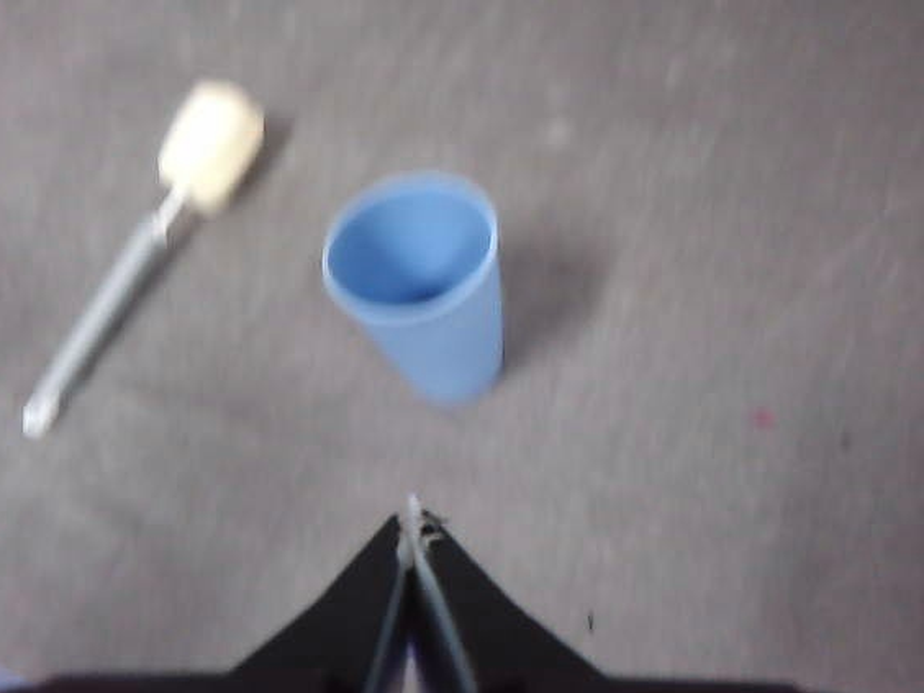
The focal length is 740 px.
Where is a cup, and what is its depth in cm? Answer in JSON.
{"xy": [412, 246], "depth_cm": 38.8}
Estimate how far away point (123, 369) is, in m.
0.483
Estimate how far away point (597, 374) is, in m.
0.398
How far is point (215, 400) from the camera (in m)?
0.453
